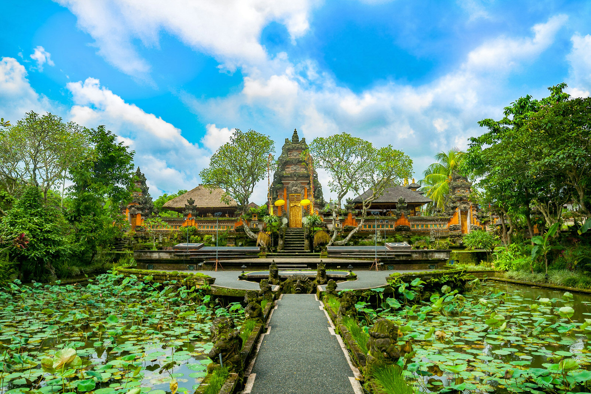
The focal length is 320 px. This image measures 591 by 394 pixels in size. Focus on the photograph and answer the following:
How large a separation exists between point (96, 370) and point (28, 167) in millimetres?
17864

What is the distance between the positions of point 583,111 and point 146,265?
16.4 m

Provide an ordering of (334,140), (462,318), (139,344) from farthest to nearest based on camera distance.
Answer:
1. (334,140)
2. (462,318)
3. (139,344)

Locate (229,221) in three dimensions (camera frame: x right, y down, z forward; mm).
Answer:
(-4373, 1651, 21156)

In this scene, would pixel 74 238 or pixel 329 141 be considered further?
pixel 329 141

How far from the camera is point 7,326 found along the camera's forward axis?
5672mm

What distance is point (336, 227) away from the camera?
61.4 ft

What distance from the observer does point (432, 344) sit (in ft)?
16.2

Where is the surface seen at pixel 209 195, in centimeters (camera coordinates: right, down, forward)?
(-795, -18, 2925)

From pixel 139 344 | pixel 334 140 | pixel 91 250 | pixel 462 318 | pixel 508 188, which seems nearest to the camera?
pixel 139 344

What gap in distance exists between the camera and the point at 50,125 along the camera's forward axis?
53.0 feet

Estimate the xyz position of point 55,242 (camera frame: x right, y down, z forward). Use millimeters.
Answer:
(-8404, 1586, 11133)

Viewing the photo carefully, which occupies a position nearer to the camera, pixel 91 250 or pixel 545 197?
pixel 545 197

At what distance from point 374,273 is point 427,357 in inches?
314

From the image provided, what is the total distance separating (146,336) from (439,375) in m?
4.54

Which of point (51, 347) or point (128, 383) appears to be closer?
point (128, 383)

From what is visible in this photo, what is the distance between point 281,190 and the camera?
2469 cm

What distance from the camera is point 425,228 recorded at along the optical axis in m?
20.8

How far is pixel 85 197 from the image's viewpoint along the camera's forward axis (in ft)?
46.9

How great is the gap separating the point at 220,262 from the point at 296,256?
398 cm

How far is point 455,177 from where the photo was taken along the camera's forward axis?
24.7 m

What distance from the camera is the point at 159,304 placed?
24.5 ft

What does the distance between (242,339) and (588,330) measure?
14.6ft
